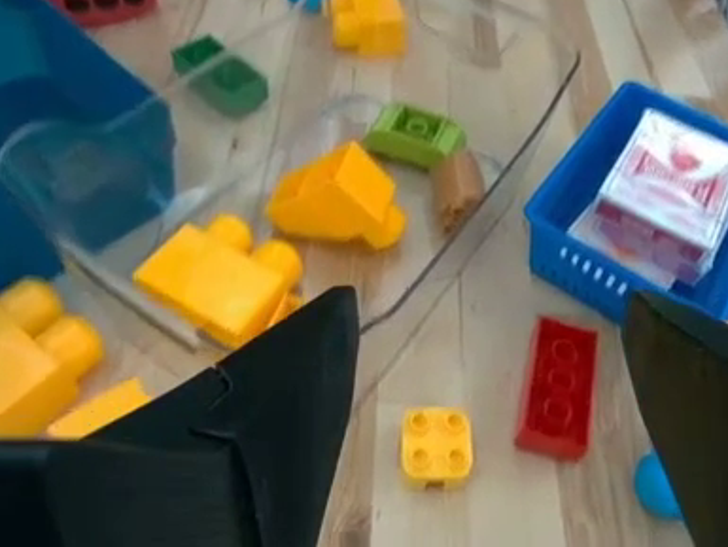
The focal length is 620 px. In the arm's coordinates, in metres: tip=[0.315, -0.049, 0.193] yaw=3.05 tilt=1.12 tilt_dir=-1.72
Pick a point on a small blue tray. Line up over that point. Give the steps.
Small blue tray: pixel (587, 275)
Spot straight below the gripper: below the image
Error right in the image ≈ 0.086 m
Error up in the image ≈ 0.146 m
Image right, in the arm's axes = (cos(yaw), sin(yaw)) = (cos(3.05), sin(3.05)) = (-0.996, 0.091)
Image up, in the arm's axes = (-sin(yaw), cos(yaw)) = (-0.091, -0.996)
Move = error right × image right + error up × image up = 0.086 × (-0.996, 0.091) + 0.146 × (-0.091, -0.996) = (-0.099, -0.138) m
New position = tip + move = (0.315, -0.049) + (-0.099, -0.138) = (0.216, -0.187) m
Length of the move = √((-0.099)² + (-0.138)²) = 0.170 m
Lined up before moving (within 0.02 m)? 0.170 ≥ 0.02, so no
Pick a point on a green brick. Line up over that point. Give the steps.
Green brick: pixel (415, 137)
Spot straight below the gripper: below the image
Error right in the image ≈ -0.012 m
Error up in the image ≈ 0.246 m
Image right, in the arm's axes = (cos(yaw), sin(yaw)) = (cos(3.05), sin(3.05)) = (-0.996, 0.091)
Image up, in the arm's axes = (-sin(yaw), cos(yaw)) = (-0.091, -0.996)
Move = error right × image right + error up × image up = -0.012 × (-0.996, 0.091) + 0.246 × (-0.091, -0.996) = (-0.010, -0.246) m
New position = tip + move = (0.315, -0.049) + (-0.010, -0.246) = (0.305, -0.295) m
Length of the move = √((-0.010)² + (-0.246)²) = 0.246 m
Lined up before moving (within 0.02 m)? 0.246 ≥ 0.02, so no
